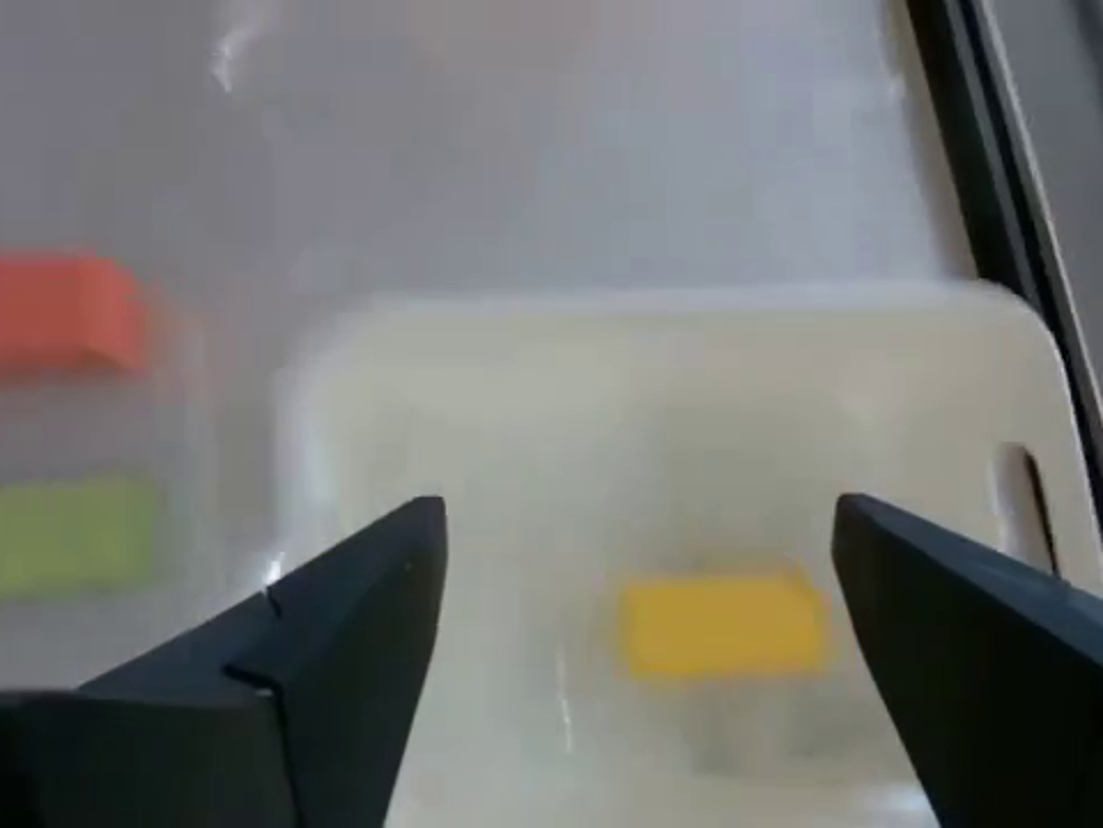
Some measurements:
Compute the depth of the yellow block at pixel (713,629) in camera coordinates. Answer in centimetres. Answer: Roughly 24 cm from the viewpoint.
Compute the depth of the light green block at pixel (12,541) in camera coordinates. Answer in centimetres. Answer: Roughly 22 cm from the viewpoint.
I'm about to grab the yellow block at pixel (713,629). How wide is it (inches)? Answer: 1 in, roughly.
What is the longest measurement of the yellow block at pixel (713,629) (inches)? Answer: It's 3 in long.
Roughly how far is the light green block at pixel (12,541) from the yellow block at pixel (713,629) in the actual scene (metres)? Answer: About 0.21 m apart.
